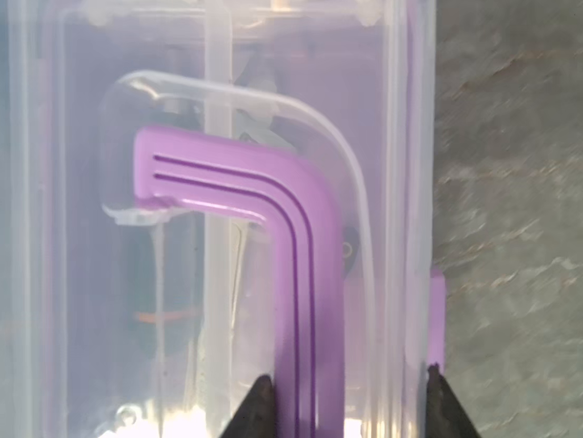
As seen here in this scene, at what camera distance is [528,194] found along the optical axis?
0.19 m

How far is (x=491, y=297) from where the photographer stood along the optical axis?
0.20m

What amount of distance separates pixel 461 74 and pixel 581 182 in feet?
0.30

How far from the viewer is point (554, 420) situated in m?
0.20

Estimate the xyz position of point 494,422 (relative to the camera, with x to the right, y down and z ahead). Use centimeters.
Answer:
(12.2, 11.4, 20.3)

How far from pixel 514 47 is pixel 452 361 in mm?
177

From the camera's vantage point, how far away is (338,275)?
3.80 inches

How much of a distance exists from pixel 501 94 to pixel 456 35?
0.136 ft

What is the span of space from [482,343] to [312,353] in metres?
0.15

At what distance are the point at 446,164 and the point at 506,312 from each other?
0.09 meters

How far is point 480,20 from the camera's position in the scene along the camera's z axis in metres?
0.19

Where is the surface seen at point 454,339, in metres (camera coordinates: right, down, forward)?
(0.098, 0.067, 0.204)

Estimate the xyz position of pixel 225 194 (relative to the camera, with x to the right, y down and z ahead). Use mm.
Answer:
(-17, -6, 98)

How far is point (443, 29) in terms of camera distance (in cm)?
19.2

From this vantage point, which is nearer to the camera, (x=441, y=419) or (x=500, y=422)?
(x=441, y=419)

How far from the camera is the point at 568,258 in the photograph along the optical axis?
188 mm

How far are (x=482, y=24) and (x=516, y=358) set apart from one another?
0.18 meters

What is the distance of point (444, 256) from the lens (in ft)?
0.66

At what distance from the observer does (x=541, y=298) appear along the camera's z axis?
0.19 meters

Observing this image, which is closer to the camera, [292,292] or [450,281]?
[292,292]
